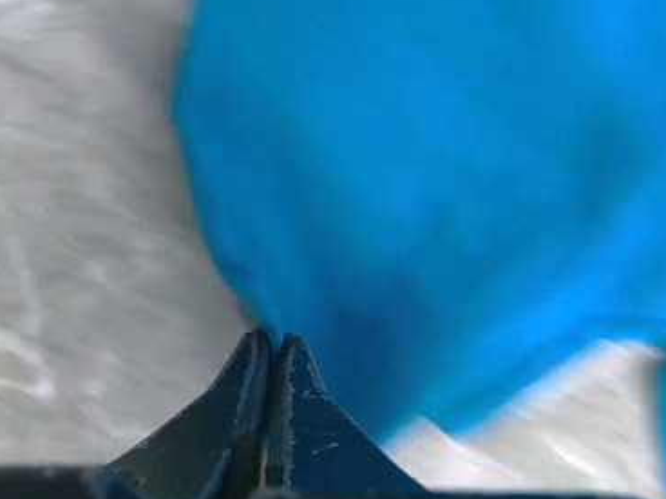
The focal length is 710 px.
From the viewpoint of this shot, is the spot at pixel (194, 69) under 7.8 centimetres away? No.
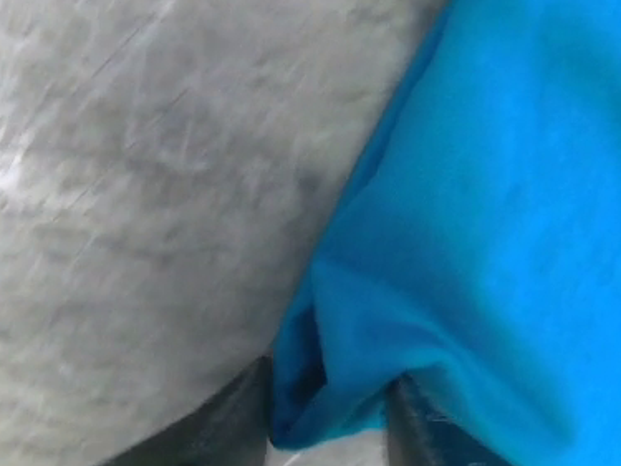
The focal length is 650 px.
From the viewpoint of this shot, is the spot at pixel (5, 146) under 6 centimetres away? No.
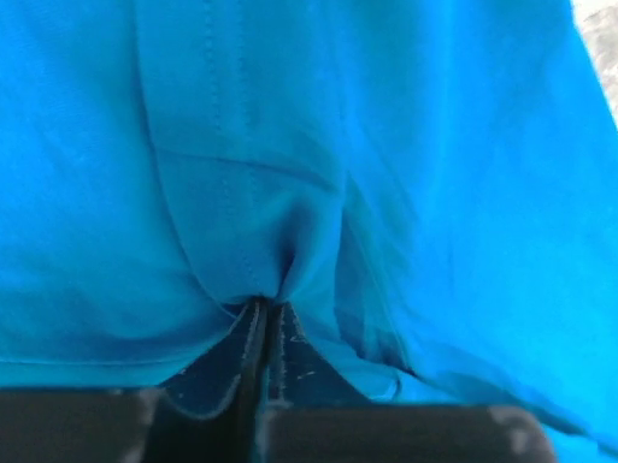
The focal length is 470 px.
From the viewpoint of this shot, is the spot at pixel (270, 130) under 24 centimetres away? Yes.
